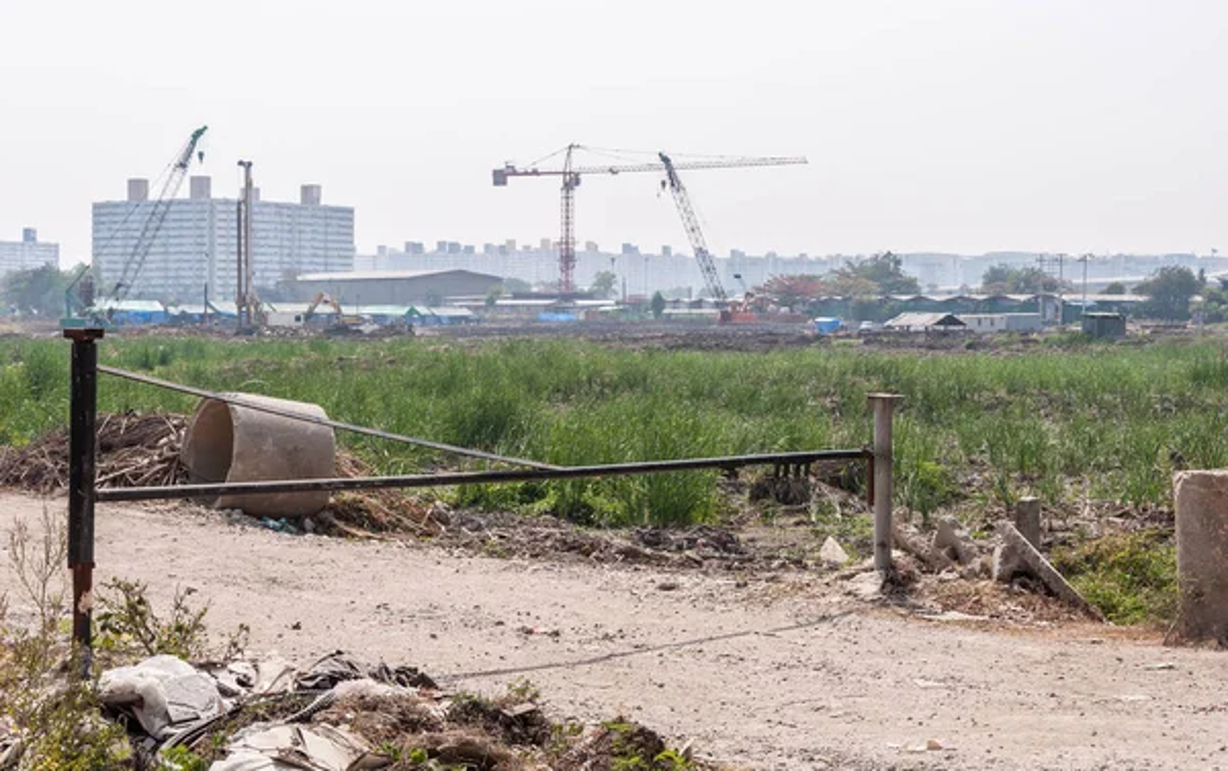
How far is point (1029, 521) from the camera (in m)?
11.54
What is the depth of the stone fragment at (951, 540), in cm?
1093.0
